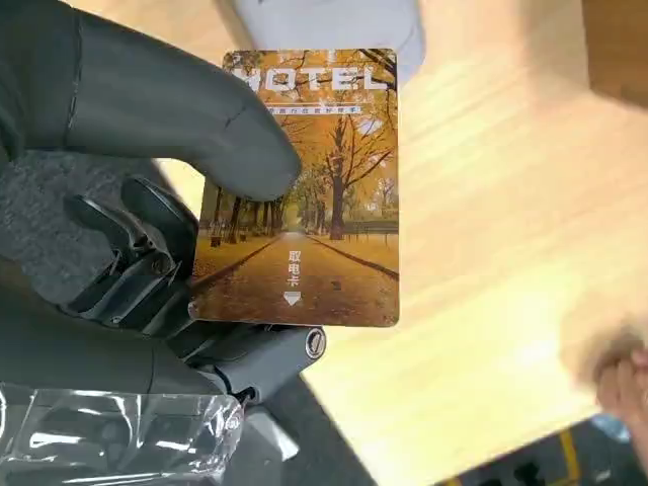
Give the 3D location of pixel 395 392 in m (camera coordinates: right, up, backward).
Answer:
(0.070, -0.150, -0.443)

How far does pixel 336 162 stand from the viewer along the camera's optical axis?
0.123 meters

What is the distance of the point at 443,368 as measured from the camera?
1.448ft

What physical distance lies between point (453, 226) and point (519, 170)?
0.065 m

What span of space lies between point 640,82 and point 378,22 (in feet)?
0.559

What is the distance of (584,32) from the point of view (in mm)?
310

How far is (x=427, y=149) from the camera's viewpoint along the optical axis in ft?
1.057

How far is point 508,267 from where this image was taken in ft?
1.300

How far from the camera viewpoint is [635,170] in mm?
379

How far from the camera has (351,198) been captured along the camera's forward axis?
12.1 cm

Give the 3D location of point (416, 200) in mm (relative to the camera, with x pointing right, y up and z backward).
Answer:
(70, 32, -341)

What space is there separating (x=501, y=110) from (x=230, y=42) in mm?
195

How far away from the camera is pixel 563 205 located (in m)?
0.377

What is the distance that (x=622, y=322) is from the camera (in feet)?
1.540

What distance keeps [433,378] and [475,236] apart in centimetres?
16.0

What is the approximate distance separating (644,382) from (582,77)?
0.970ft

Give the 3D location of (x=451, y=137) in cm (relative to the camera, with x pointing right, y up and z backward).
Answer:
(9.0, 7.6, -32.2)

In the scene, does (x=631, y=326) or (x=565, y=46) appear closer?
(x=565, y=46)

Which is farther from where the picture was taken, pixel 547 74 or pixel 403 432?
pixel 403 432

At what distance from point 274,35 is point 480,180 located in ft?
0.639

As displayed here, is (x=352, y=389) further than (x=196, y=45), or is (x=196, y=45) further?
(x=352, y=389)
